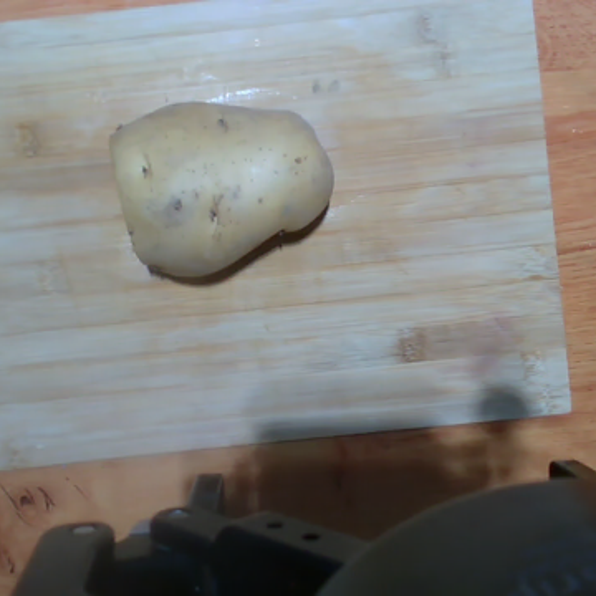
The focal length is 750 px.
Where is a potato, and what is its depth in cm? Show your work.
Location: (221, 166)
Edge pixels: (123, 211), (319, 146)
Size in the image = √((319 - 123)² + (211 - 146)²) = 206 px
Actual size ≈ 9.8 cm
Depth = focal length × actual size / size in the image = 750 × 9.8 / 206 = 35.7 cm
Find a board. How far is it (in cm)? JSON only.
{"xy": [383, 330], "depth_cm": 41.1}
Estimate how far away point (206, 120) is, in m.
0.36
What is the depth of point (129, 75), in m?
0.41
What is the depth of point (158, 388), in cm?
41.3
